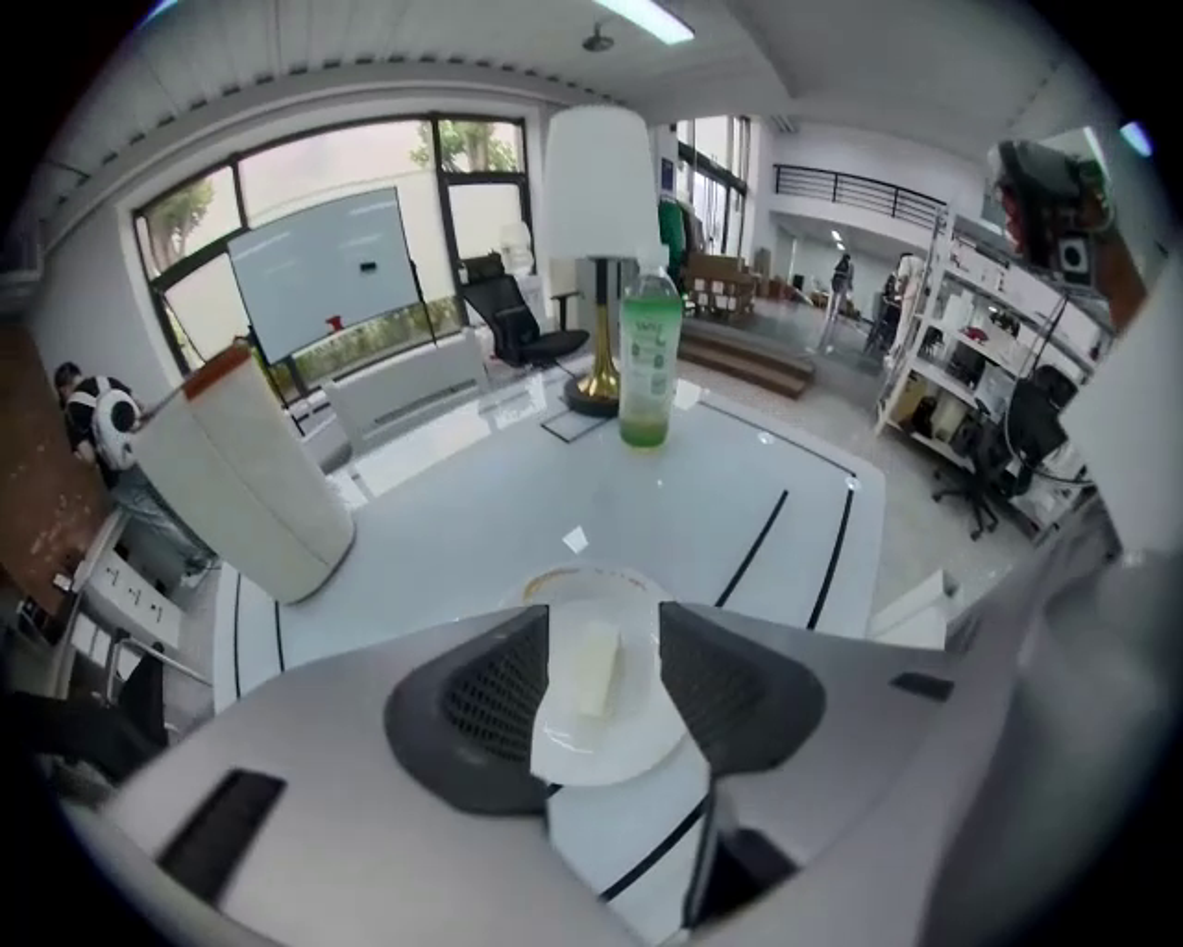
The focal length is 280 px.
### width check, the green bottle at (647, 361) vs 130 millimetres: is it wider
(Y/N)
N

### Which one is more distant from the lens: the food at (594, 666) or the green bottle at (647, 361)?
green bottle

### distance the green bottle at (647, 361) and the food at (594, 666)
Answer in mm.
282

